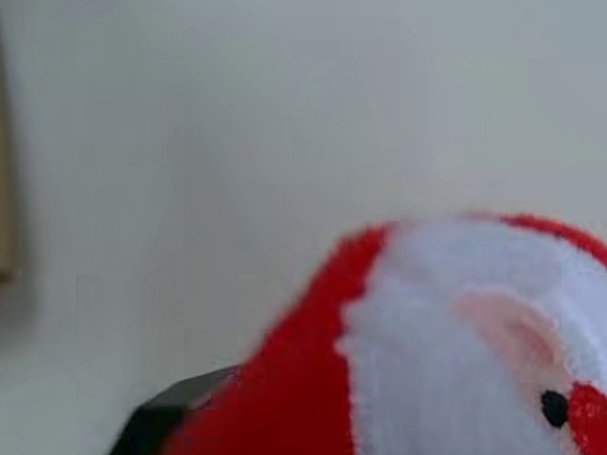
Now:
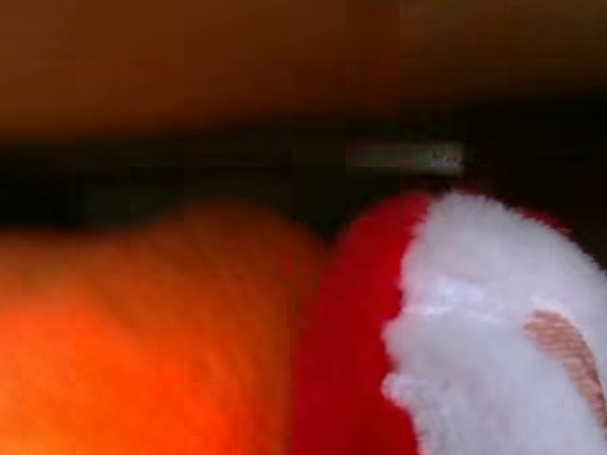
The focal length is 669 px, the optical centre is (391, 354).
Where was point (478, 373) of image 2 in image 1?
moved
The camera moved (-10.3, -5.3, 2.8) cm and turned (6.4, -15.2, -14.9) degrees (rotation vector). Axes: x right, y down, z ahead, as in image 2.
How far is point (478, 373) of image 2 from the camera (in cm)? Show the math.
In image 1: it moved, so can't triangulate
Depth ≈ 6.0 cm
